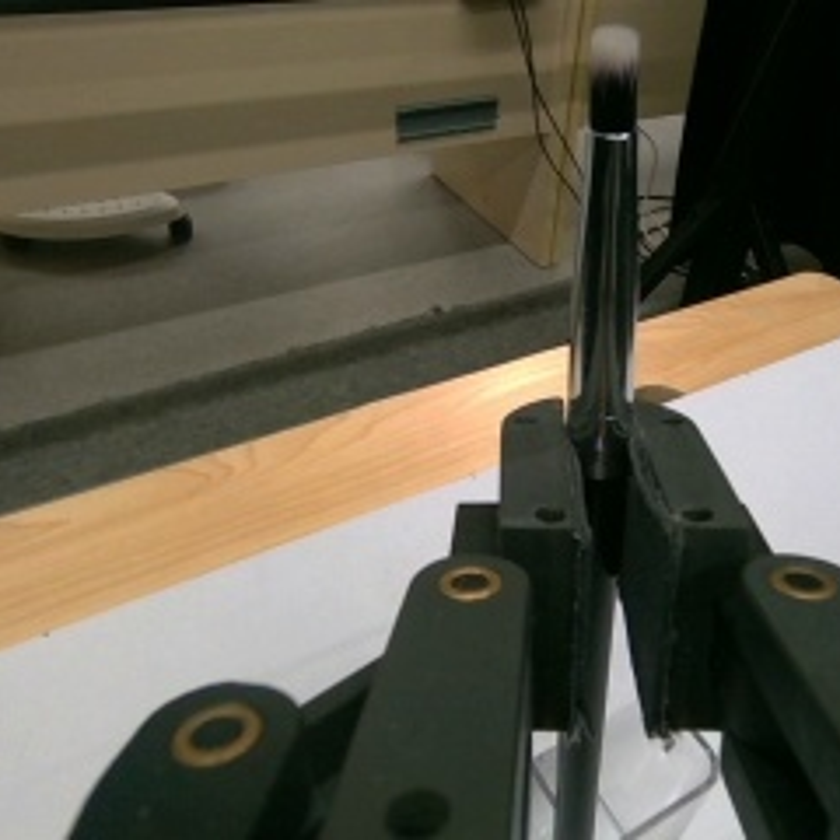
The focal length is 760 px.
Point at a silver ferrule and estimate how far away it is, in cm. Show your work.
Position in the image: (603, 295)
Opposite edges: (596, 478), (611, 135)
Apparent span = √((611 − 596)² + (478 − 135)²) = 343 px
Actual span ≈ 4.1 cm
Depth = focal length × actual span / apparent span = 760 × 4.1 / 343 = 9.1 cm
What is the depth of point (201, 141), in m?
1.233
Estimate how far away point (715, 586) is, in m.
0.078
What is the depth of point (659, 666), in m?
0.082
